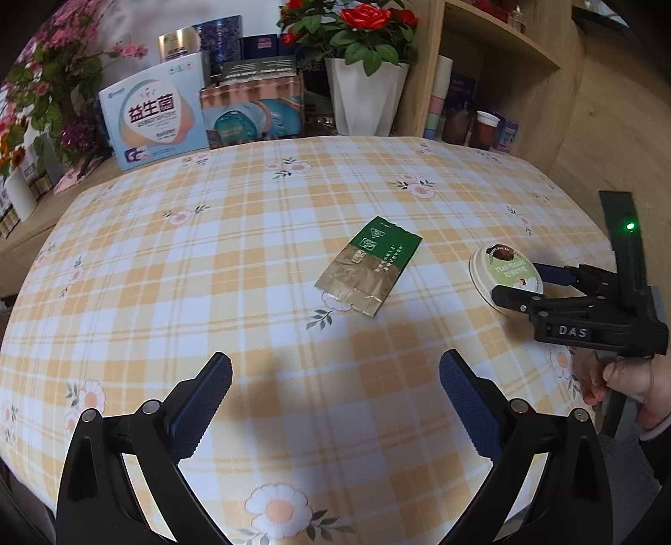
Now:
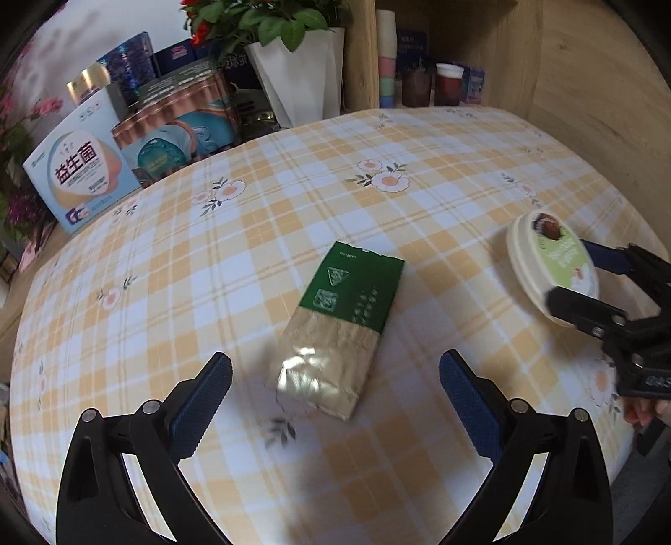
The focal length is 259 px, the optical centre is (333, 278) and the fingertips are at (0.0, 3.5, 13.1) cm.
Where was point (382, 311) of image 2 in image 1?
[404, 259]
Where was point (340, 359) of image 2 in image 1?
[373, 278]
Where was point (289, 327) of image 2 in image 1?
[339, 256]
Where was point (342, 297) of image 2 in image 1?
[379, 245]
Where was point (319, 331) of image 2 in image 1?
[361, 260]
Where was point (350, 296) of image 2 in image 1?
[384, 246]
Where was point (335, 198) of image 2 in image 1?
[380, 191]
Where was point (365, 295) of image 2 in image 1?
[394, 247]
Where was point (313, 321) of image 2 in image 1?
[358, 254]
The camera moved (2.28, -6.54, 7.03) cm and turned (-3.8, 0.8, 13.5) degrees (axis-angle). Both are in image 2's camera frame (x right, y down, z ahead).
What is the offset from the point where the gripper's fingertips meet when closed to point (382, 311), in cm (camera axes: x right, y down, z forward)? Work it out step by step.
Same point in image 1: (404, 259)
Lens distortion: small
With the camera's turn undone = (404, 259) rotated by (3.8, -0.8, -13.5) degrees = (392, 226)
Disparity in y = 226 − 311 = -85 px
Pixels from centre = 226 − 278 = -52 px
Depth = (focal length × move down − pixels from centre × move ahead) / disparity = (259 × (-6.54) − (-52) × 7.03) / (-85) = (-1693.86 − (-365.56)) / (-85) = -1328.3 / (-85) = 15.6 cm
Right of the camera = (x − centre x) × depth / focal length = (382 − 333) × 15.6 / 259 = 3.0 cm
Down from the camera = (y − centre y) × depth / focal length = (311 − 278) × 15.6 / 259 = 2.0 cm
From the fingertips = (right, down, depth) − fingertips = (3.0, 2.0, 15.6) − (0.0, 3.5, 13.1) = (3.0, -1.5, 2.5) cm
Between the fingers? no
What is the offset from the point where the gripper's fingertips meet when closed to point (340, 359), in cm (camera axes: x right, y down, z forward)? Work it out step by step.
Same point in image 1: (373, 278)
Lens distortion: small
With the camera's turn undone = (373, 278) rotated by (3.8, -0.8, -13.5) degrees = (366, 252)
Disparity in y = 252 − 359 = -107 px
Pixels from centre = 252 − 278 = -26 px
Depth = (focal length × move down − pixels from centre × move ahead) / disparity = (259 × (-6.54) − (-26) × 7.03) / (-107) = (-1693.86 − (-182.78)) / (-107) = -1511.08 / (-107) = 14.1 cm
Right of the camera = (x − centre x) × depth / focal length = (340 − 333) × 14.1 / 259 = 0.4 cm
Down from the camera = (y − centre y) × depth / focal length = (359 − 278) × 14.1 / 259 = 4.4 cm
From the fingertips = (right, down, depth) − fingertips = (0.4, 4.4, 14.1) − (0.0, 3.5, 13.1) = (0.4, 0.9, 1.0) cm
Between the fingers? maybe
